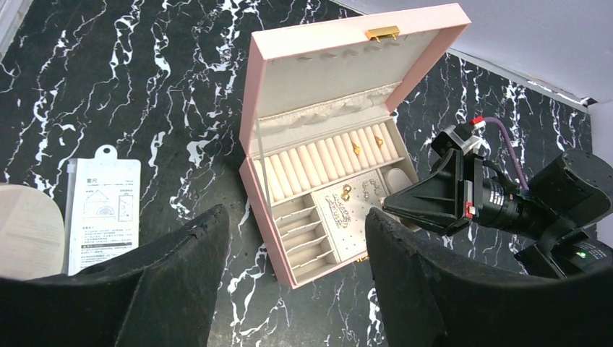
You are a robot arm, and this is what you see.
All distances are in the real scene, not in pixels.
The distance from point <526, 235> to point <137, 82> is 55.1 cm.
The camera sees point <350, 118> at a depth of 44.5 cm.
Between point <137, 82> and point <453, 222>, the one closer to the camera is point <453, 222>.
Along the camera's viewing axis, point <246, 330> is 42.1 cm out.
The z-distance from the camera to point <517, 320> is 4.9 cm.
